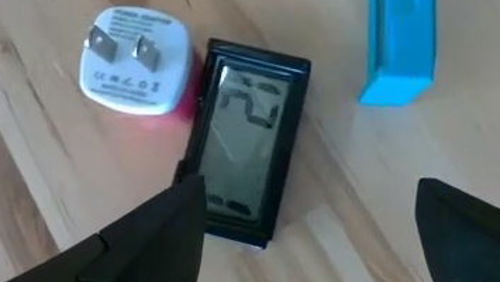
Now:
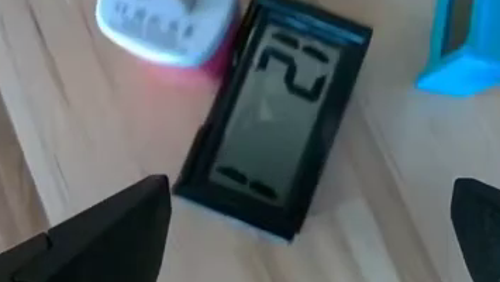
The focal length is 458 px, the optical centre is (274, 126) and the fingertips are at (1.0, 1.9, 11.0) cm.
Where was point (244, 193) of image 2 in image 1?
[222, 213]
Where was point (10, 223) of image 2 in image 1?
[30, 261]
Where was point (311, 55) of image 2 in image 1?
[264, 89]
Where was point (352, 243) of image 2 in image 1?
[323, 244]
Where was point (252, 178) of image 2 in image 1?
[228, 199]
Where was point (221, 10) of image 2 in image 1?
[180, 66]
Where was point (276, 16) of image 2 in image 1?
[231, 61]
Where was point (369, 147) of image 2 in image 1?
[326, 160]
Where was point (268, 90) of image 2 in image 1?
[231, 124]
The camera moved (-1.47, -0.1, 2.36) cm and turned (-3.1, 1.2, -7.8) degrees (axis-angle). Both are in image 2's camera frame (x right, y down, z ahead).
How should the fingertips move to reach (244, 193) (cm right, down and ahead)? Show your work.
Same point in image 1: (222, 213)
Lens distortion: small
Without the rotation = (222, 213) rotated by (3.1, -1.2, 7.8) degrees = (203, 179)
Disparity in x = 203 - 244 = -41 px
Pixels from centre = 203 - 274 = -71 px
Depth = (focal length * move right - pixels from centre * move ahead) / disparity = (458 * (-1.47) - (-71) * 2.36) / (-41) = (-673.26 - (-167.56)) / (-41) = -505.7 / (-41) = 12.3 cm
Right of the camera = (x - centre x) * depth / focal length = (244 - 274) * 12.3 / 458 = -0.8 cm
Down from the camera = (y - centre y) * depth / focal length = (193 - 126) * 12.3 / 458 = 1.8 cm
Offset = (right, down, depth) - fingertips = (-0.8, 1.8, 12.3) - (1.0, 1.9, 11.0) = (-1.8, -0.1, 1.3) cm
Would the fingertips close on that exact spot? maybe
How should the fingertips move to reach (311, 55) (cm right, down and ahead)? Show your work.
Same point in image 1: (264, 89)
Lens distortion: small
Without the rotation = (264, 89) rotated by (3.1, -1.2, 7.8) degrees = (261, 62)
Disparity in x = 261 - 311 = -50 px
Pixels from centre = 261 - 274 = -13 px
Depth = (focal length * move right - pixels from centre * move ahead) / disparity = (458 * (-1.47) - (-13) * 2.36) / (-50) = (-673.26 - (-30.68)) / (-50) = -642.58 / (-50) = 12.9 cm
Right of the camera = (x - centre x) * depth / focal length = (311 - 274) * 12.9 / 458 = 1.0 cm
Down from the camera = (y - centre y) * depth / focal length = (55 - 126) * 12.9 / 458 = -2.0 cm
Offset = (right, down, depth) - fingertips = (1.0, -2.0, 12.9) - (1.0, 1.9, 11.0) = (0.0, -3.9, 1.9) cm
Would the fingertips close on that exact spot? no
